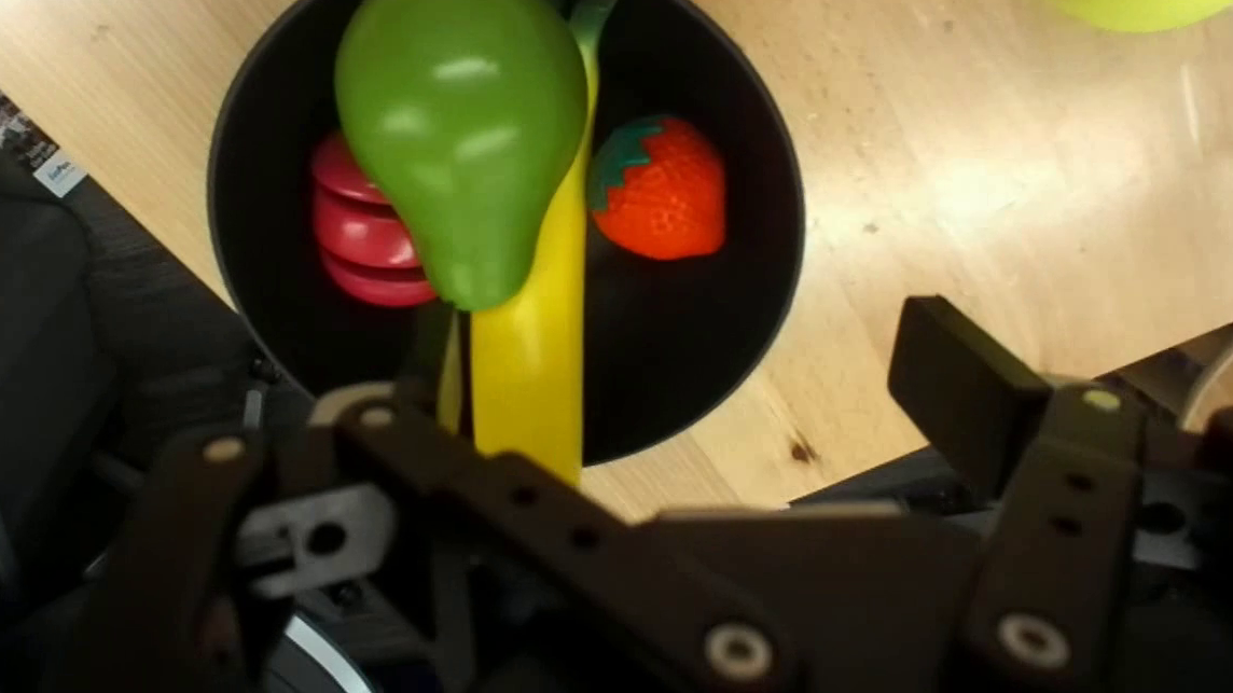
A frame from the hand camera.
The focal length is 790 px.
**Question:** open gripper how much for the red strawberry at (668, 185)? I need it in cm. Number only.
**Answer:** 4.2

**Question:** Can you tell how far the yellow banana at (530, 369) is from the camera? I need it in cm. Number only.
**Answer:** 25.1

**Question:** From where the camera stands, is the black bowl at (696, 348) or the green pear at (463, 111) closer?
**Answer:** green pear

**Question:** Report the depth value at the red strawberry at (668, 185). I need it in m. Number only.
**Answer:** 0.238

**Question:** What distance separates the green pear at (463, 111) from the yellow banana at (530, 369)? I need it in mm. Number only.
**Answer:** 93

